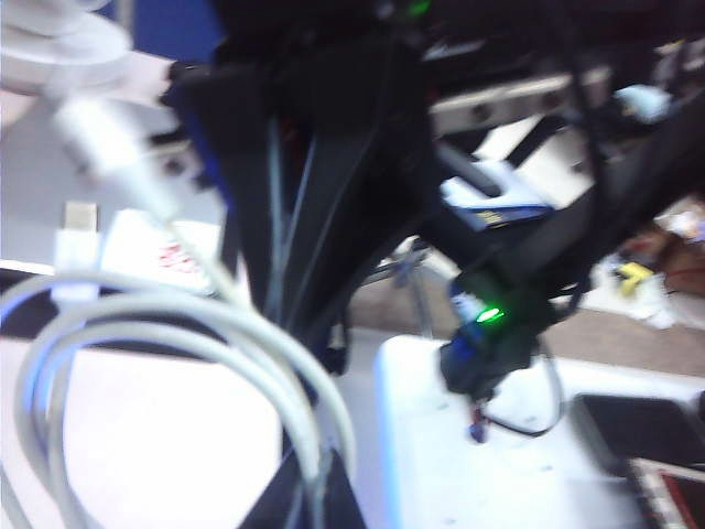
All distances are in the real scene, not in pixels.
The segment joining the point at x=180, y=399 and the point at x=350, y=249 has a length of 31 centimetres.
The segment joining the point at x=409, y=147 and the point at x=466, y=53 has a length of 4 centimetres.
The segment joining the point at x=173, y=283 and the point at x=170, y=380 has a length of 9 centimetres.
